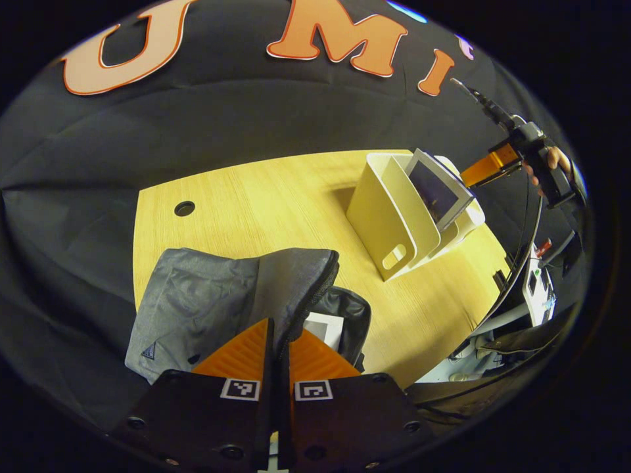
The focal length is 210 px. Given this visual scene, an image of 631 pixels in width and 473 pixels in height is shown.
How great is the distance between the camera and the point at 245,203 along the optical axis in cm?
49.8

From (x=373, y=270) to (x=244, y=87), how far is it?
556 millimetres

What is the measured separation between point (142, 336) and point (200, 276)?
0.583 feet

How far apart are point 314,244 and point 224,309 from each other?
249mm

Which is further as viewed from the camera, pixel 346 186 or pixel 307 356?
pixel 346 186

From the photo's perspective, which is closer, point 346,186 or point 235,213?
point 235,213

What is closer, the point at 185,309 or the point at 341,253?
the point at 185,309

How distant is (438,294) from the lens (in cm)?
46.8

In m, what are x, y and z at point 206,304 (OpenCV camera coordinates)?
(-0.186, 0.136, 0.312)

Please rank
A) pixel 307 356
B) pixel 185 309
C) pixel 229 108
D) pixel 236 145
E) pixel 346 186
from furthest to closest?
pixel 346 186, pixel 236 145, pixel 229 108, pixel 185 309, pixel 307 356

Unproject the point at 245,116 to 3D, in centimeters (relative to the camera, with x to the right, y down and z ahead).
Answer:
(-15.4, -33.9, 41.9)

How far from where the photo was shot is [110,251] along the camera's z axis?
48.8cm

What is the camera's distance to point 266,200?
0.519m

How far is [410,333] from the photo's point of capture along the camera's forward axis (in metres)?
0.392

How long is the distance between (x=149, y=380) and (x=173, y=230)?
0.381 m

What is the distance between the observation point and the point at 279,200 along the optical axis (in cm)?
52.6

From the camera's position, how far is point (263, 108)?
0.418 meters

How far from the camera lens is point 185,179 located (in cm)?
51.2

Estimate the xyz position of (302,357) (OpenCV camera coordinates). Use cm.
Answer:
(-0.3, 7.1, 9.2)

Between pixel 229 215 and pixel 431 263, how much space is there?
1.812ft

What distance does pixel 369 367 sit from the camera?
33.2 cm

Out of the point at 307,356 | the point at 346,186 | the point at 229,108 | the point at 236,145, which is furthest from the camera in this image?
the point at 346,186

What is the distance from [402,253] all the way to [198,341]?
16.19 inches
